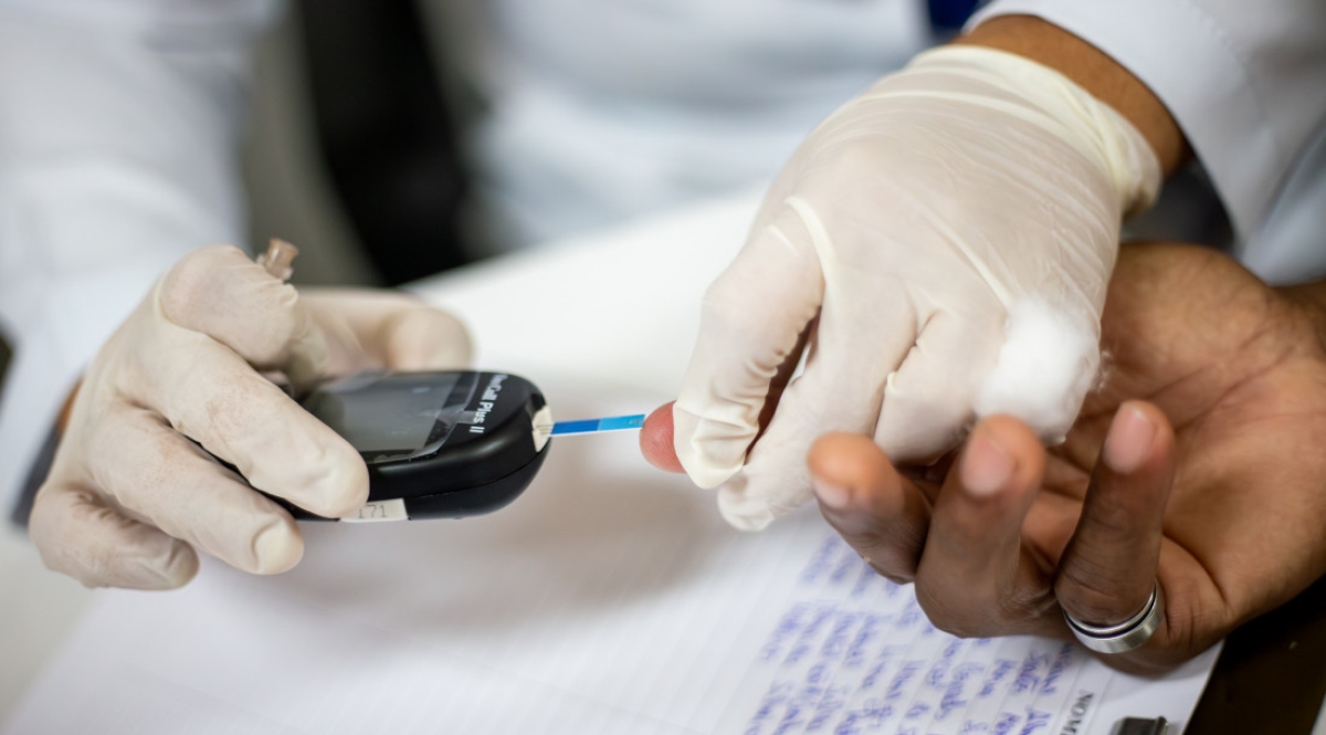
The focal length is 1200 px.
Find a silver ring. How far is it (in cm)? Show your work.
Location: (1123, 629)
Edges: (1079, 640), (1163, 615)
Size in the image = √((1163 − 1079)² + (640 − 615)²) = 88 px
Physical size ≈ 2.0 cm
Distance = focal length × physical size ÷ size in the image = 1200 × 2.0 ÷ 88 = 27.3 cm
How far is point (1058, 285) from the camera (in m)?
0.286
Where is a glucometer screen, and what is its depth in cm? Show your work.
Location: (392, 411)
Edges: (309, 411), (464, 408)
Size in the image = √((464 − 309)² + (411 − 408)²) = 155 px
Physical size ≈ 4.1 cm
Distance = focal length × physical size ÷ size in the image = 1200 × 4.1 ÷ 155 = 31.7 cm
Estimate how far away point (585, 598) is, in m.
0.331
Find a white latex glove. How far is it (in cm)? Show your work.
Location: (916, 277)
Edges: (694, 476), (1103, 106)
Size in the image = √((1103 − 694)² + (476 − 106)²) = 552 px
Physical size ≈ 13.0 cm
Distance = focal length × physical size ÷ size in the image = 1200 × 13.0 ÷ 552 = 28.3 cm
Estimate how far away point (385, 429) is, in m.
0.312
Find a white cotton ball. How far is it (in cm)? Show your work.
Location: (1042, 368)
Edges: (1025, 421), (1061, 310)
Size in the image = √((1061 − 1025)² + (421 − 310)²) = 117 px
Physical size ≈ 2.7 cm
Distance = focal length × physical size ÷ size in the image = 1200 × 2.7 ÷ 117 = 27.7 cm
